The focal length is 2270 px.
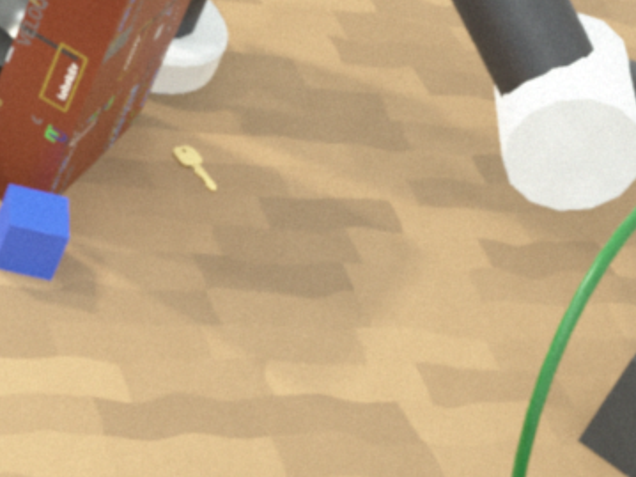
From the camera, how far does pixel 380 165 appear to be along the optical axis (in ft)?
5.741

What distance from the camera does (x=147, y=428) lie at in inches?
56.27

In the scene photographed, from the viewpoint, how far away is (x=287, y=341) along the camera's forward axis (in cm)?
154.8

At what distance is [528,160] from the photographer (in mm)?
1581

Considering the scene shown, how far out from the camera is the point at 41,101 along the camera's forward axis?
4.877 feet

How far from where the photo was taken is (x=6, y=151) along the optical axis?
59.72 inches

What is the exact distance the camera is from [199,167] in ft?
5.420

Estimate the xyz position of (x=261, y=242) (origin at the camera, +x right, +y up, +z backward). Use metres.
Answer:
(-0.040, -0.003, -1.619)

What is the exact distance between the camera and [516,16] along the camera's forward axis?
1569 mm

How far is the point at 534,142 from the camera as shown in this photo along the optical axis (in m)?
1.572
